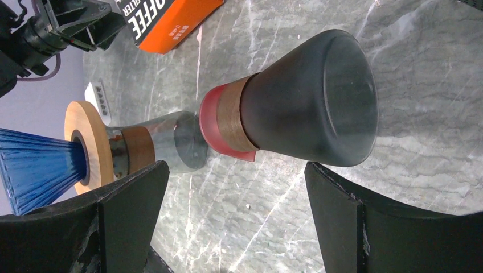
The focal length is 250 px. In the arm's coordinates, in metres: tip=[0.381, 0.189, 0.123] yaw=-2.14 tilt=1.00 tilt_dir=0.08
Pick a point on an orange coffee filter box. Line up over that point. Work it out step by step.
Orange coffee filter box: at (162, 20)
Going straight down, the gripper lands at: (321, 143)
Gap right in the image: about -0.177 m
Gap up in the image: about 0.134 m
Image right, in the arm's axes = (cos(yaw), sin(yaw)) = (cos(-2.14), sin(-2.14)) = (-0.539, -0.842)
Image up, in the arm's axes = (-sin(yaw), cos(yaw)) = (0.842, -0.539)
Move = gap right * image right + gap up * image up = -0.177 * (-0.539, -0.842) + 0.134 * (0.842, -0.539) = (0.208, 0.077) m
Goal = tip + move = (0.381, 0.189) + (0.208, 0.077) = (0.589, 0.266) m
Distance to move = sqrt(0.208^2 + 0.077^2) = 0.222 m
Lined up to begin with (within 0.02 m)? 0.222 >= 0.02, so no
